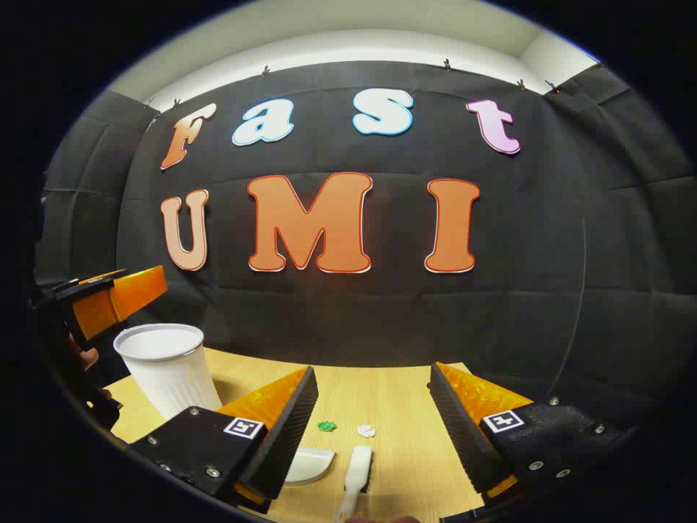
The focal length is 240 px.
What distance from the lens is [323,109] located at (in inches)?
20.24

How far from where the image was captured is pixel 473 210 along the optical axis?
53.9 centimetres

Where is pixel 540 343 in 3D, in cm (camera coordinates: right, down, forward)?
(69.1, 33.5, 57.6)

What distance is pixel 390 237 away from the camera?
0.571m

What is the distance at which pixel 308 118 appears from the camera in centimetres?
52.3

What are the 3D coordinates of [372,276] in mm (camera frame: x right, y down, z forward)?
(61, 44, 598)

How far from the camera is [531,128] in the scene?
464mm

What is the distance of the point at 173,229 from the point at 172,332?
0.406 metres

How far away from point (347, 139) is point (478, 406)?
62.9cm

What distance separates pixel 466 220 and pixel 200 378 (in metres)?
0.750

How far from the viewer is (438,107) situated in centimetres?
48.6

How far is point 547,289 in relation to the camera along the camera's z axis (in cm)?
54.8

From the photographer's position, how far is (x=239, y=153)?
55.8 cm

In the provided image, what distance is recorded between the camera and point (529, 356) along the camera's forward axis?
589 mm

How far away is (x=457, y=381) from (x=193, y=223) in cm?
78.7

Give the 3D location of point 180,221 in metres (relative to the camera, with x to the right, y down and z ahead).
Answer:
(-0.574, -0.158, 0.626)

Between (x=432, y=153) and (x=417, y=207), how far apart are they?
17.4cm

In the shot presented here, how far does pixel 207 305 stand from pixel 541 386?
1.381 m
